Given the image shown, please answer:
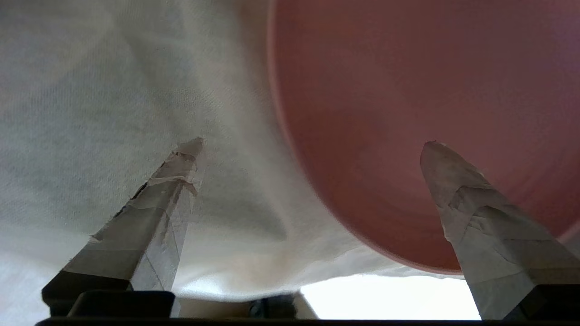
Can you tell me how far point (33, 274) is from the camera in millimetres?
148

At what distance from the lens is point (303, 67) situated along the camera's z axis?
131 mm

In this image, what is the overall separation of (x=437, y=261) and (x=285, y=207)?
0.247 feet

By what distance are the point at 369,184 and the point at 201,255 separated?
10.1cm

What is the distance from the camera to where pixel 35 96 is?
11.6 cm

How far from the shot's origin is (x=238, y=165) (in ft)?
0.469

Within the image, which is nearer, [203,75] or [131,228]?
[131,228]

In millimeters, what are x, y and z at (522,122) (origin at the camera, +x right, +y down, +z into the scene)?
(131, -25, 165)

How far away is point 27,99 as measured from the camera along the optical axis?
0.378 feet

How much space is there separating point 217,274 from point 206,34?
134mm

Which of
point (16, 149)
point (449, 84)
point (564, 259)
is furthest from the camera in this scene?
point (449, 84)

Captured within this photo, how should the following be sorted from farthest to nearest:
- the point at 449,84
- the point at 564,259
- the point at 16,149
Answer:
the point at 449,84
the point at 16,149
the point at 564,259

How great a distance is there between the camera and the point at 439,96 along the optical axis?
5.99 inches

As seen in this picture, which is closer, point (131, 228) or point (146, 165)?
point (131, 228)

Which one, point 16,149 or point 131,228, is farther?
point 16,149

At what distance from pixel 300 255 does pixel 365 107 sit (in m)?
0.090

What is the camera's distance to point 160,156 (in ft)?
0.449

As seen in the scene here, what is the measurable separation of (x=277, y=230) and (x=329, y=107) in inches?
2.78

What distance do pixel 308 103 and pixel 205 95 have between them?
0.154 ft

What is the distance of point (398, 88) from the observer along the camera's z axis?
14.6 centimetres

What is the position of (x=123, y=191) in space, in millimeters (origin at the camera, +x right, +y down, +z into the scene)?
(-79, 12, 136)

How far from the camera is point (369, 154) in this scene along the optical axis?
0.488ft

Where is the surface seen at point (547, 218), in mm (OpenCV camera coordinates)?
(136, 27, 154)
